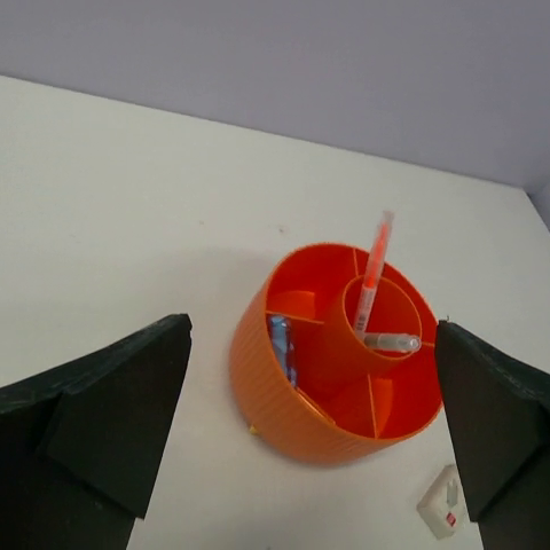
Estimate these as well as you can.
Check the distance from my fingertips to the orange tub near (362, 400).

~158 millimetres

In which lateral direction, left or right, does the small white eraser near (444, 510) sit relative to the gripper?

right

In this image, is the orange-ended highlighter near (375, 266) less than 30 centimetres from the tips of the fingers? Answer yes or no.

yes

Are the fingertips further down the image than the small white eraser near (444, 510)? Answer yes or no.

no

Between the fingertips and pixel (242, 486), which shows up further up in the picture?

the fingertips

